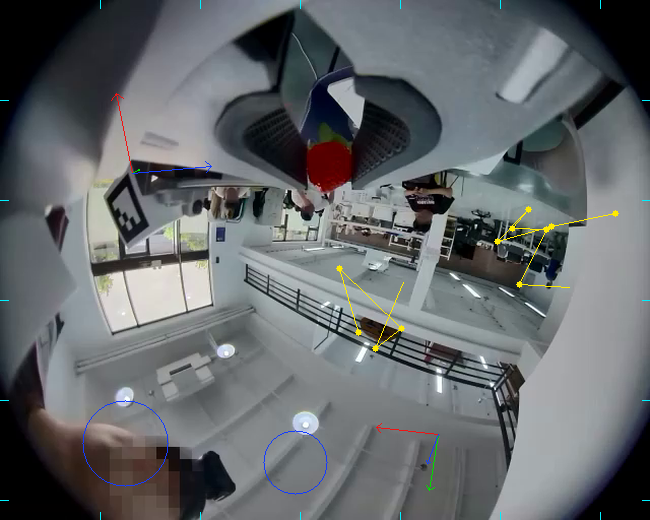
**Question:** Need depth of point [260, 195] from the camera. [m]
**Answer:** 4.53 m

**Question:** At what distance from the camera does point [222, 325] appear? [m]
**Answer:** 4.81 m

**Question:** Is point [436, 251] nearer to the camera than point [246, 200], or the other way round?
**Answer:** Point [436, 251]

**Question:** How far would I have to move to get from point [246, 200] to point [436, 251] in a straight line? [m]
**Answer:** 5.10 m

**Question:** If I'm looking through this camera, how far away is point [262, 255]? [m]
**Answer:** 4.30 m

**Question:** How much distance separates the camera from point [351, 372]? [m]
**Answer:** 4.45 m

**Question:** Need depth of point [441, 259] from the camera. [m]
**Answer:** 5.76 m

